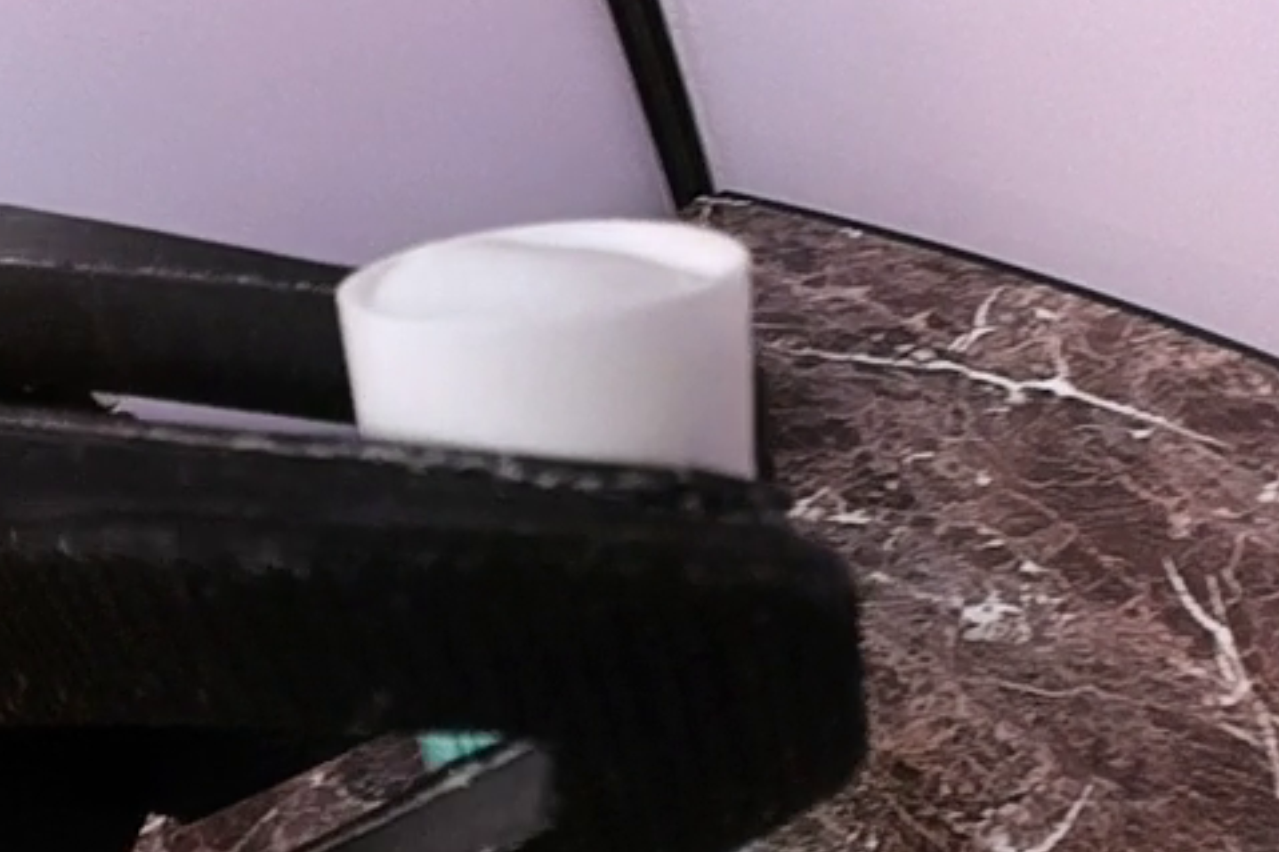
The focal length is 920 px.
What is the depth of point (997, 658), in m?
0.378
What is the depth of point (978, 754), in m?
0.352
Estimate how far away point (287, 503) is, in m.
0.037
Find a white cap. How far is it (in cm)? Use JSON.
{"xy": [562, 340], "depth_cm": 4.4}
